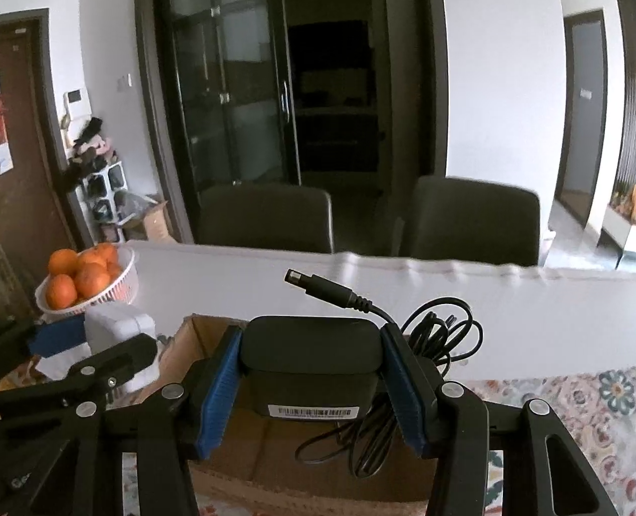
Find the distance between pixel (520,173) and the camera.
A: 74.4 centimetres B: 119.1 centimetres
-> B
How far are pixel (174,141) and pixel (458,350) from each other?
A: 180.0 centimetres B: 118.4 centimetres
-> A
Looking at this photo, what's the depth of pixel (339,13)?
A: 117.1 centimetres B: 55.2 centimetres
-> A
Is pixel (429,149) at less than 300 centimetres from the camera?
A: Yes B: No
-> A
